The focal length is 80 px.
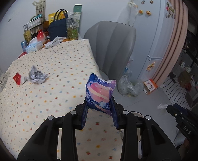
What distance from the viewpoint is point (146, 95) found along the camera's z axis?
105.1 centimetres

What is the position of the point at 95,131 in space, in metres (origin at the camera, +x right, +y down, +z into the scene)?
(-0.008, 0.108, 0.132)

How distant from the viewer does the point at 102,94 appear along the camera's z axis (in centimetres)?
10.9

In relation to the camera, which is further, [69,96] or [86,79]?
[86,79]

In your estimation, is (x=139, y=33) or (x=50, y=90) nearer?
(x=50, y=90)

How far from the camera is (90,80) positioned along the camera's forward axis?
4.86 inches

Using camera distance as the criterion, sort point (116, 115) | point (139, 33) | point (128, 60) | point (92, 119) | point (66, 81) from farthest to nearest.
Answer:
point (139, 33) → point (128, 60) → point (66, 81) → point (92, 119) → point (116, 115)

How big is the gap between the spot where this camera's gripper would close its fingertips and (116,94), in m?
0.98

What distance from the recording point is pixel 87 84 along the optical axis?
116 millimetres

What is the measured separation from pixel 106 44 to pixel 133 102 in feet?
2.77

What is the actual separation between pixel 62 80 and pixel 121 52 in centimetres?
40.1

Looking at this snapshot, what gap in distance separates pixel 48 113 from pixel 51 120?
12.2 cm

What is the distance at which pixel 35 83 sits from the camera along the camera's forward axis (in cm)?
20.0

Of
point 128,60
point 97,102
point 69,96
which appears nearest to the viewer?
point 97,102

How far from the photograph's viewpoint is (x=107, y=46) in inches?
23.42

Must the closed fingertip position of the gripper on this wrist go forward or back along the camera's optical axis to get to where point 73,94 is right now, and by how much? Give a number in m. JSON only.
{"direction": "forward", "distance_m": 0.061}

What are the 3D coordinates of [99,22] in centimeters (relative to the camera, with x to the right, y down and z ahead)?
(0.5, -52.2, 56.1)

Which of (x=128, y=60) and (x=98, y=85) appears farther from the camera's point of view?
(x=128, y=60)

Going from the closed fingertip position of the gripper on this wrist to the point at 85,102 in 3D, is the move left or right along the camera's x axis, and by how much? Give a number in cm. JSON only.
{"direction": "left", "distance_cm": 1.8}

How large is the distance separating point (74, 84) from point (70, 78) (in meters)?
0.03

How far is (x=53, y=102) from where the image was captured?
16.9cm

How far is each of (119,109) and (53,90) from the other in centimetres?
19.0

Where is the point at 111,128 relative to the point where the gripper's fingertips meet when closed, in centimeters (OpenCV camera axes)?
(2.7, 7.0, 0.8)

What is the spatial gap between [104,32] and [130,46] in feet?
1.00

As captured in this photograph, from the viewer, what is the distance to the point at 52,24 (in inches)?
16.14

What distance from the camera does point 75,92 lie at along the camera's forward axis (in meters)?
0.20

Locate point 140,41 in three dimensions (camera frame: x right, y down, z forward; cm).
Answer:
(53.8, -48.5, 78.9)
